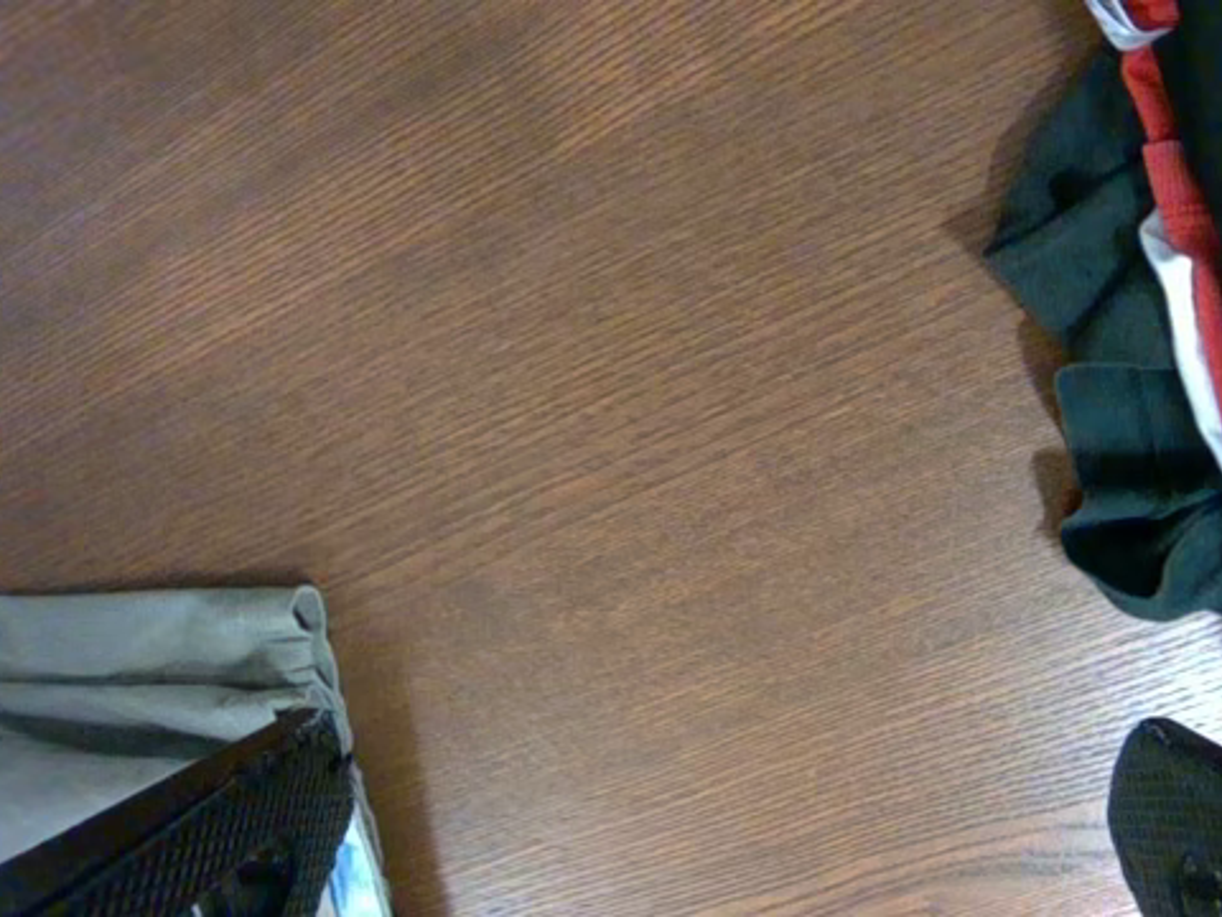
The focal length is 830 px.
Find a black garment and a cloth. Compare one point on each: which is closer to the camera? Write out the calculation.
Black garment: at (1151, 533), depth: about 24.0 cm
Cloth: at (87, 689), depth: about 30.2 cm
Depths: 24.0 < 30.2
Closer to the camera: black garment
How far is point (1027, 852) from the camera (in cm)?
27.2
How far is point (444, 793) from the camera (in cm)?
29.4
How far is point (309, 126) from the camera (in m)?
0.26
